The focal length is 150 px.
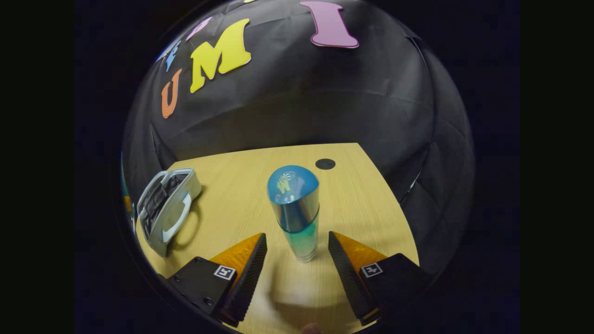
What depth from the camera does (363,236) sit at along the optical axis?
230 mm

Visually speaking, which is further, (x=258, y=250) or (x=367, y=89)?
(x=367, y=89)

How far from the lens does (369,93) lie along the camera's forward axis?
0.44 m

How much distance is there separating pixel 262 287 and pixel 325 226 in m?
0.17

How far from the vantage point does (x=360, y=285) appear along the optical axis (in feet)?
0.20

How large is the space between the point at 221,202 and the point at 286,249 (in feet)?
0.73

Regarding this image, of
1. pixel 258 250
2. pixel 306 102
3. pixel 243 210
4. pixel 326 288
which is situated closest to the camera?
pixel 258 250

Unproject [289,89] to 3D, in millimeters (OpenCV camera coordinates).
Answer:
(-17, -385, 472)

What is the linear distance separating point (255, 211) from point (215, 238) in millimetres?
112

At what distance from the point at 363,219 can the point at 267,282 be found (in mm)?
213

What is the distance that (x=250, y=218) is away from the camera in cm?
30.3

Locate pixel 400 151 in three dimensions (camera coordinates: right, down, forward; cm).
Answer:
(50.3, -16.1, 58.6)

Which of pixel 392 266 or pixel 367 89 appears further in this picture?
pixel 367 89

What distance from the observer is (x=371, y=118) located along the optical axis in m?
0.51

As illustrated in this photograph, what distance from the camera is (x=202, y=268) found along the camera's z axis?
2.66 inches

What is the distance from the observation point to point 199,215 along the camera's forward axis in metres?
0.32

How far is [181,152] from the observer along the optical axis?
0.69 meters

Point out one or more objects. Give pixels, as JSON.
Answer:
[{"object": "teal bottle", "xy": [296, 214]}, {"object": "tabletop", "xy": [362, 204]}]
